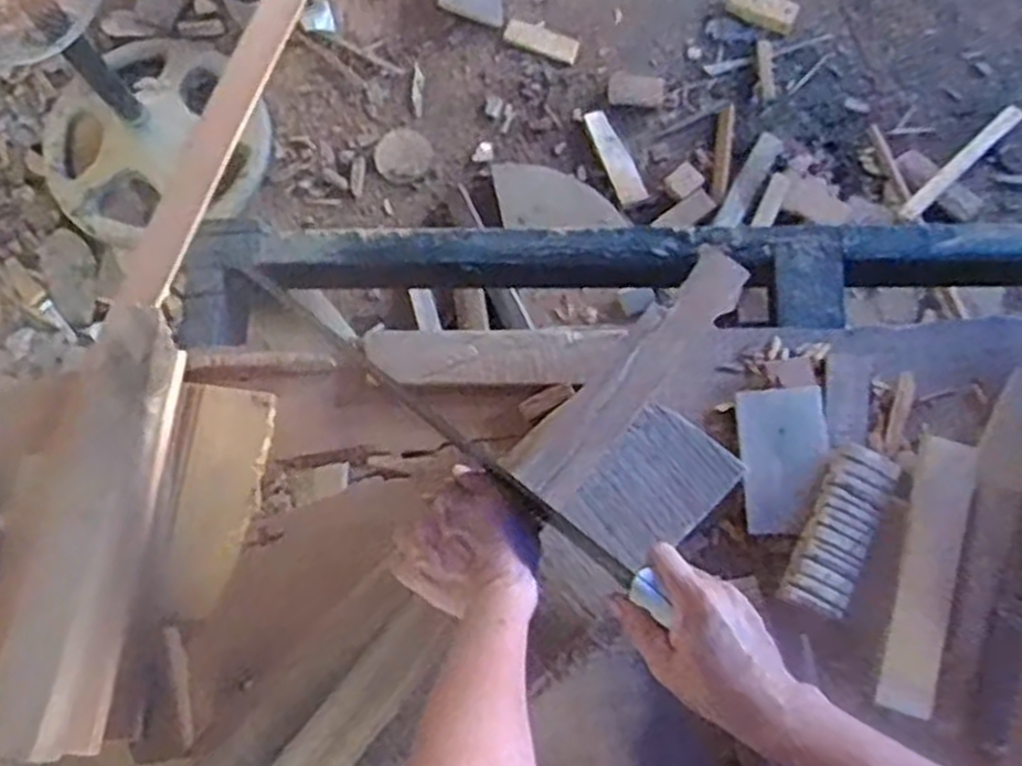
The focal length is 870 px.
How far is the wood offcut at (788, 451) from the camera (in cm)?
69.3
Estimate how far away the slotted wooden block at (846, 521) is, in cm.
66.6
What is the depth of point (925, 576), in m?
0.638
